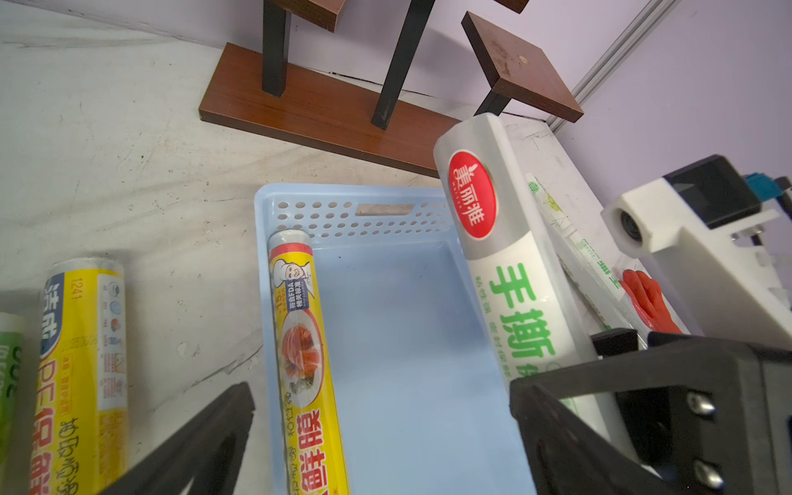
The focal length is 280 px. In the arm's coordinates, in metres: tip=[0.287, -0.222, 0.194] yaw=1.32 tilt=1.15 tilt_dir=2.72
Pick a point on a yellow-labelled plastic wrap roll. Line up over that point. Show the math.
Yellow-labelled plastic wrap roll: pixel (314, 451)
Going straight down, the gripper lands at: (321, 436)
Offset right in the image ≈ -0.003 m
Offset up in the image ≈ -0.008 m
Image right, in the arm's axes = (cos(yaw), sin(yaw)) = (cos(1.32), sin(1.32)) = (0.248, 0.969)
Image up, in the arm's axes = (-sin(yaw), cos(yaw)) = (-0.969, 0.248)
Move = offset right × image right + offset up × image up = -0.003 × (0.248, 0.969) + (-0.008) × (-0.969, 0.248) = (0.007, -0.005) m
Target = tip + move = (0.287, -0.222) + (0.007, -0.005) = (0.294, -0.227) m
Length of the move = √(0.007² + (-0.005)²) = 0.009 m
Lined up already (within 0.02 m)? 0.009 < 0.02, so yes
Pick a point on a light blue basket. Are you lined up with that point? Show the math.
Light blue basket: pixel (430, 434)
Going straight down, the gripper lands at: (321, 436)
Offset right in the image ≈ 0.106 m
Offset up in the image ≈ 0.008 m
Image right, in the arm's axes = (cos(yaw), sin(yaw)) = (cos(1.32), sin(1.32)) = (0.248, 0.969)
Image up, in the arm's axes = (-sin(yaw), cos(yaw)) = (-0.969, 0.248)
Move = offset right × image right + offset up × image up = 0.106 × (0.248, 0.969) + 0.008 × (-0.969, 0.248) = (0.019, 0.105) m
Target = tip + move = (0.287, -0.222) + (0.019, 0.105) = (0.306, -0.117) m
Length of the move = √(0.019² + 0.105²) = 0.107 m
Lined up (within 0.02 m)? 0.107 ≥ 0.02, so no
